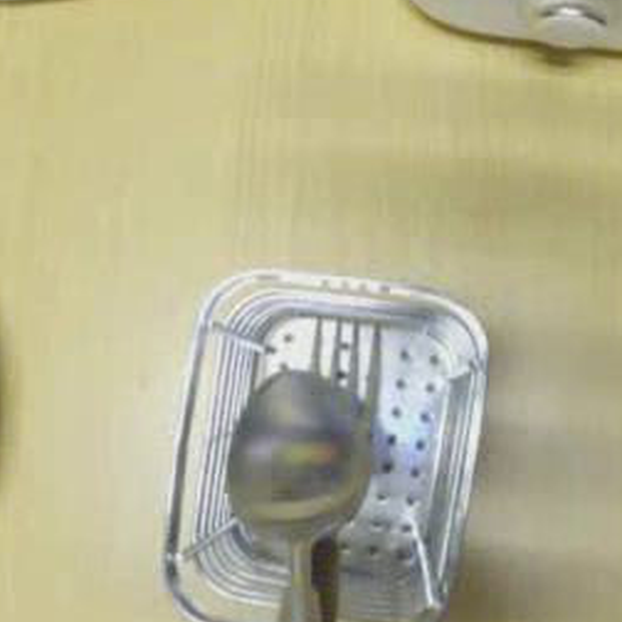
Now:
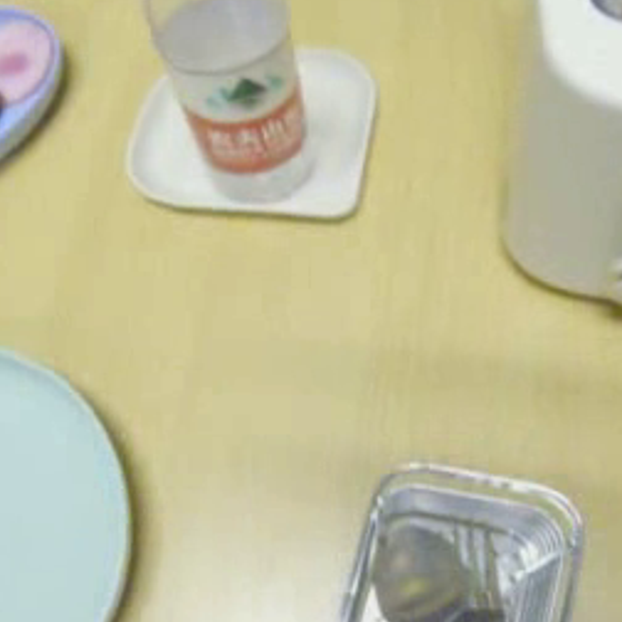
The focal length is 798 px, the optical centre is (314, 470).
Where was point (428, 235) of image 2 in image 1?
out of view
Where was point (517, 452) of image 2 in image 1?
[429, 225]
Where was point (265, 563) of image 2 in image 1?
[137, 381]
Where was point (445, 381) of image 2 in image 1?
[335, 152]
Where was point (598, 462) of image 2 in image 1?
[535, 240]
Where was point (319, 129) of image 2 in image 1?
out of view
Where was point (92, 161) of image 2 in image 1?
out of view
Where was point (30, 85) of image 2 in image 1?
out of view
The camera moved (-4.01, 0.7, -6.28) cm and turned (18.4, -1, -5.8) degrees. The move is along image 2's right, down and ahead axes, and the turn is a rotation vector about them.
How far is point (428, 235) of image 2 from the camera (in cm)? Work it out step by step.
Same point in image 1: out of view, so can't triangulate
Estimated depth ≈ 40.2 cm
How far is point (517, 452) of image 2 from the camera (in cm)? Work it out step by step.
Same point in image 1: (429, 225)
Lens distortion: too large to triangulate
Estimated depth ≈ 36.5 cm
